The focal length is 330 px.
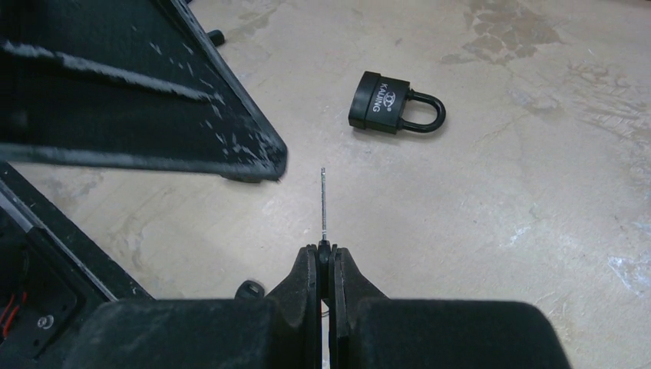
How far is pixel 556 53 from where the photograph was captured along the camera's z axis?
326 millimetres

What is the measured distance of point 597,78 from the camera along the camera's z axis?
309 mm

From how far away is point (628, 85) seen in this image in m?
0.301

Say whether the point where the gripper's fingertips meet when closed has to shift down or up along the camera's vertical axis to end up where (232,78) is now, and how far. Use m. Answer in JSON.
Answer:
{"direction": "up", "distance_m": 0.063}

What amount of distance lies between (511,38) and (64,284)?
533 mm

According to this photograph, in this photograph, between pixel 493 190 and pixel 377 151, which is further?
pixel 377 151

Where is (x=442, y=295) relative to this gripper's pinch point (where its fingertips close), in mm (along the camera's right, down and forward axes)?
(94, 63, 129)

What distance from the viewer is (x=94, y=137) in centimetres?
8.7

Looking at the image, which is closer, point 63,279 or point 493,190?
point 493,190

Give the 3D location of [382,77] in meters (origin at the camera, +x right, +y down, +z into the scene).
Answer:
(0.051, -0.111, 0.332)

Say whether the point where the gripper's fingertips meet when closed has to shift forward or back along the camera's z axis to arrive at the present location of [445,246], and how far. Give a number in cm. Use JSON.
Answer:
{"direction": "forward", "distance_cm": 14.1}

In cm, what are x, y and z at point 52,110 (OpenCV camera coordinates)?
(-6.9, -2.0, 8.2)

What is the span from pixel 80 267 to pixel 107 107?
1.197 ft

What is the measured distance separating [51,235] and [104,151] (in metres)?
0.409

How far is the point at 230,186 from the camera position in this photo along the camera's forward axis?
0.355 m

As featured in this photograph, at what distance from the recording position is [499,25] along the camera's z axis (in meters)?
0.350

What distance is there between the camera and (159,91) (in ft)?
0.320

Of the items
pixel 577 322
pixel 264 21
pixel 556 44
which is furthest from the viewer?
pixel 264 21

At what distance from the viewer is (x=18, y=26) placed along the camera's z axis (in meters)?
0.076

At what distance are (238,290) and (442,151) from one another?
232 millimetres

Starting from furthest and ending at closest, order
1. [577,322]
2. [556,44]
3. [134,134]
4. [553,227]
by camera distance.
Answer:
[556,44], [553,227], [577,322], [134,134]

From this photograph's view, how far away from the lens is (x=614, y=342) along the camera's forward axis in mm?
243

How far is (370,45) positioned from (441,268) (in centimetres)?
25.2

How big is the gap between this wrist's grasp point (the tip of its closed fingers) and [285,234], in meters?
0.182

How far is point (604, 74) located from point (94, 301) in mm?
550

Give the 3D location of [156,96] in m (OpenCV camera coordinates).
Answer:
(-0.052, -0.027, 0.098)

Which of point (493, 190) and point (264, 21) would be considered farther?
point (264, 21)
